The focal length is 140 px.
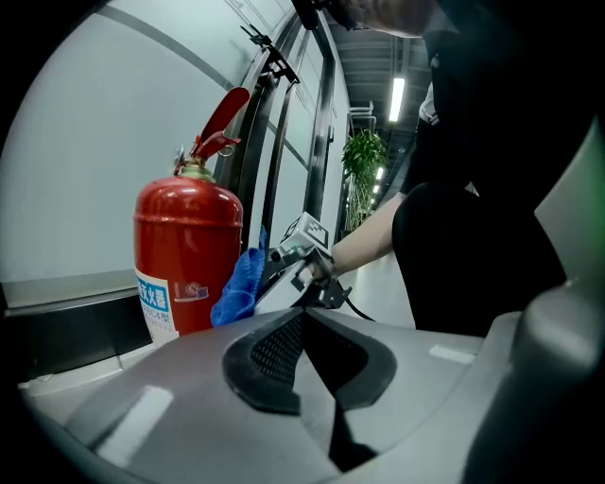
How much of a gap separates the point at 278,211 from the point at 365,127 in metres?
3.99

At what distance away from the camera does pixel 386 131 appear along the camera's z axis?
10.098 ft

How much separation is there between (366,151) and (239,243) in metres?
2.01

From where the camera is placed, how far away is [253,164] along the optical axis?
1.774ft

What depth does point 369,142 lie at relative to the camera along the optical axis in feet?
5.02

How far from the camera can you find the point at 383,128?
2.98m

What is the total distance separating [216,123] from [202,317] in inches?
8.25

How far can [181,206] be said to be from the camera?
9.7cm

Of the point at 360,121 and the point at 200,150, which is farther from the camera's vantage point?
the point at 360,121

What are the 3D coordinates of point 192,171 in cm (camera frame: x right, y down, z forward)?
(-12.2, -7.7, 12.6)

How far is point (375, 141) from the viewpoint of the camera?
1533 millimetres

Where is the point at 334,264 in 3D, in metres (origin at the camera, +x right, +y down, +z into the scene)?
(0.049, 0.036, 0.216)

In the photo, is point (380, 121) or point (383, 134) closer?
point (380, 121)

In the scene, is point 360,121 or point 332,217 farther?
point 360,121

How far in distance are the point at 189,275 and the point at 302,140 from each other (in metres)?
1.12

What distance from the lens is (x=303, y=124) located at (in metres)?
0.90

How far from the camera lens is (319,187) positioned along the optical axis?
123.1 cm
